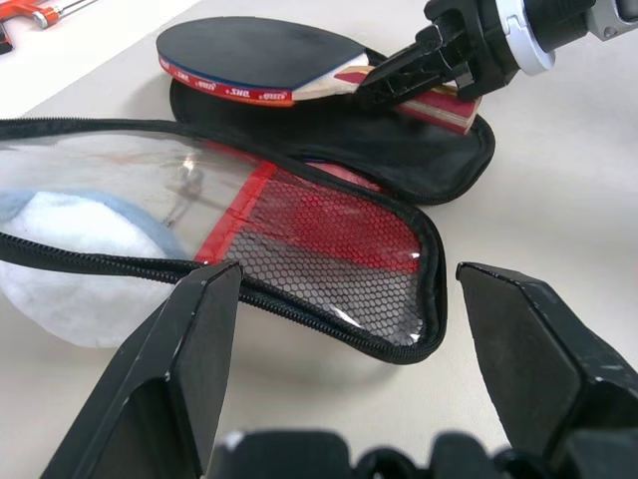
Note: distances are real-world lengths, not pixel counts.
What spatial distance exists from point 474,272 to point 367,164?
17.5cm

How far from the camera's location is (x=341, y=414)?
0.178 metres

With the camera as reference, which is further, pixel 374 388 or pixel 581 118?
pixel 581 118

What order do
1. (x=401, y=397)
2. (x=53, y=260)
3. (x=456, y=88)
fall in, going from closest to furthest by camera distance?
(x=53, y=260) < (x=401, y=397) < (x=456, y=88)

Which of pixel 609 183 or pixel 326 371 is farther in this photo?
pixel 609 183

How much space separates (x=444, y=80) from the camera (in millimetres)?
229

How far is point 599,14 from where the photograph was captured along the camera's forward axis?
18.3cm

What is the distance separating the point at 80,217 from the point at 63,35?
387 mm

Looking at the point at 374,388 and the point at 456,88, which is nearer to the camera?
the point at 374,388

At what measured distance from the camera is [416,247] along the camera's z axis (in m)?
0.210

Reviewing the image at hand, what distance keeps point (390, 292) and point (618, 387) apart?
0.128 metres

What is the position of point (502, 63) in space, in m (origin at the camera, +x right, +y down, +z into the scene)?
(0.099, -0.096, 0.210)

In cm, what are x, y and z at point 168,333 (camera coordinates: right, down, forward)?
(-2.5, 1.5, 6.5)

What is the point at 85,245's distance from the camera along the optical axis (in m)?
0.138

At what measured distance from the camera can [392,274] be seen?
0.638 feet

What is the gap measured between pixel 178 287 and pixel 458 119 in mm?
231

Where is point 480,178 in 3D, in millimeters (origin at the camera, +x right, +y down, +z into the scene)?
(110, -43, 266)

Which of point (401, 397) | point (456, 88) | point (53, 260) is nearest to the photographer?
point (53, 260)

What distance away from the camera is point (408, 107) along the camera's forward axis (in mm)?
266

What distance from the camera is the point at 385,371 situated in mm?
190

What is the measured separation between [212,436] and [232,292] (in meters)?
0.033

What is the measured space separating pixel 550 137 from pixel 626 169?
2.07 inches

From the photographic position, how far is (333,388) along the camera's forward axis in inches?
7.29
